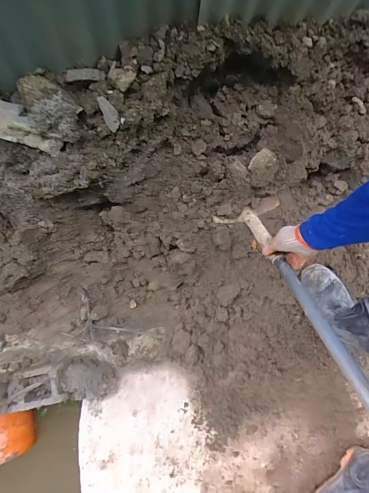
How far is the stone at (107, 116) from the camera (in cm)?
75.1
